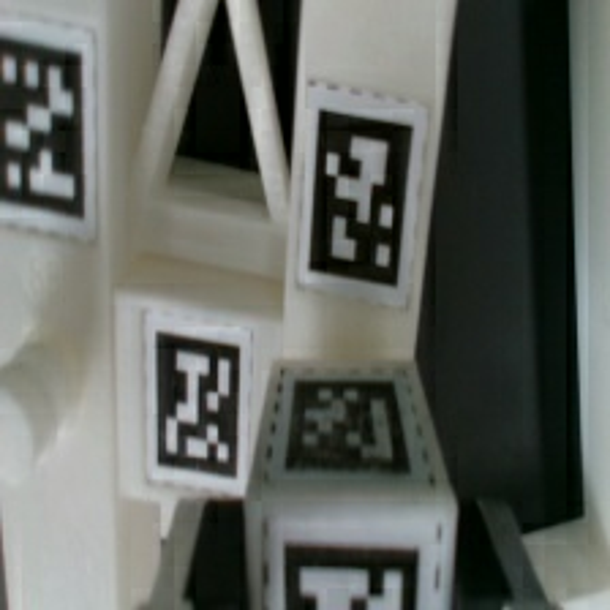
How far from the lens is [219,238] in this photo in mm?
109

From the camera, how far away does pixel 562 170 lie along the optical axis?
0.185 meters

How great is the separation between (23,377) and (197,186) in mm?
47

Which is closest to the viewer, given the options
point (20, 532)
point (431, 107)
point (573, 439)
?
point (431, 107)

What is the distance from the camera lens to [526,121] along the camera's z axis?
0.597ft

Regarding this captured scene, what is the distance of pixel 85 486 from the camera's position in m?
0.112

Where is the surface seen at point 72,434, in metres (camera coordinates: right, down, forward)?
(-0.060, 0.019, 0.110)

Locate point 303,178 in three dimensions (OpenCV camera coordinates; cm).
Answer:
(-0.1, -1.5, 9.7)

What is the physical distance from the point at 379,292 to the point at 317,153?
23mm

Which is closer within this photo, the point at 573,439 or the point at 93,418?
the point at 93,418

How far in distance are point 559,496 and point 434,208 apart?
105mm

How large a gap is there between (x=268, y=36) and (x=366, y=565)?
0.145 meters

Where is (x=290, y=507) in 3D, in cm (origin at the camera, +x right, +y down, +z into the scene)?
(-0.3, 1.6, 6.0)

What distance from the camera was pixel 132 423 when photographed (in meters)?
0.109

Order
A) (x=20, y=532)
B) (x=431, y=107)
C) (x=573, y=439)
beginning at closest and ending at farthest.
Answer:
(x=431, y=107) → (x=20, y=532) → (x=573, y=439)

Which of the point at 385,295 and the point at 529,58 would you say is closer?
the point at 385,295

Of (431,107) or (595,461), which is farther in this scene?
(595,461)

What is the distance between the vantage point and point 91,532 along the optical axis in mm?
114

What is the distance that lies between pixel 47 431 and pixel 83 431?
0.038ft

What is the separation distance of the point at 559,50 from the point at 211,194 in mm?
149

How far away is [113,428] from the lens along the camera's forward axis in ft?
0.359

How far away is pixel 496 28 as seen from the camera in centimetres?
17.6

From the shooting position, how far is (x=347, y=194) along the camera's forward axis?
0.097 metres
